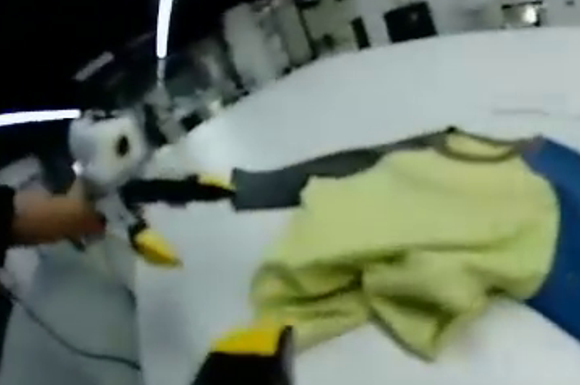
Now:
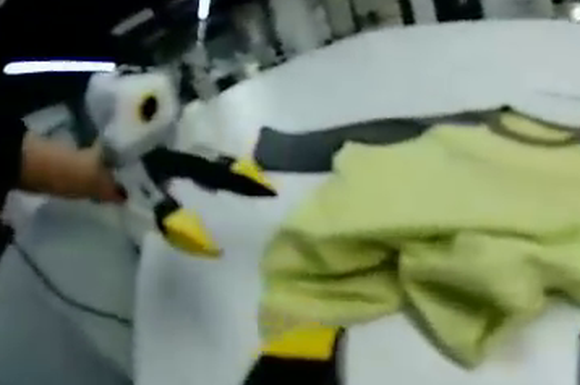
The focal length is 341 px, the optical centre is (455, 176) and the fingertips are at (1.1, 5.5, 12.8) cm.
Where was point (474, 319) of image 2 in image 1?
[427, 321]
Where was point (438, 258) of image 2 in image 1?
[394, 273]
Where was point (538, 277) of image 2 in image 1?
[477, 281]
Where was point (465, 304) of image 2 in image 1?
[421, 310]
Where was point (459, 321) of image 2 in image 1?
[416, 324]
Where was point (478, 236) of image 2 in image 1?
[426, 252]
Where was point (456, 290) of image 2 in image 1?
[411, 299]
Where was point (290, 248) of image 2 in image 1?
[273, 278]
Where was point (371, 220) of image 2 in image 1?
[336, 248]
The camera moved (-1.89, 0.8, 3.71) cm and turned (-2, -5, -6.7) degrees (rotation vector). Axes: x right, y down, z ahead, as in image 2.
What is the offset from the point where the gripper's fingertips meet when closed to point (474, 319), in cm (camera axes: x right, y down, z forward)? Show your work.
In image 1: (427, 321)
Lens distortion: too large to triangulate
Depth by eye ≈ 16.6 cm
Right of the camera ≈ 1.0 cm
Down from the camera ≈ 7.4 cm
From the fingertips = (right, down, depth) - fingertips = (1.0, 7.4, 16.6) - (1.1, 5.5, 12.8) = (-0.1, 1.9, 3.8) cm
Between the fingers? no
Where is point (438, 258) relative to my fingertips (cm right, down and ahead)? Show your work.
In image 1: (394, 273)
Lens distortion: too large to triangulate
Depth by eye ≈ 17.9 cm
Right of the camera = (x - centre x) * depth / focal length = (438 - 455) * 17.9 / 341 = -0.9 cm
Down from the camera = (y - centre y) * depth / focal length = (258 - 176) * 17.9 / 341 = 4.3 cm
From the fingertips = (right, down, depth) - fingertips = (-0.9, 4.3, 17.9) - (1.1, 5.5, 12.8) = (-2.0, -1.2, 5.1) cm
Between the fingers? no
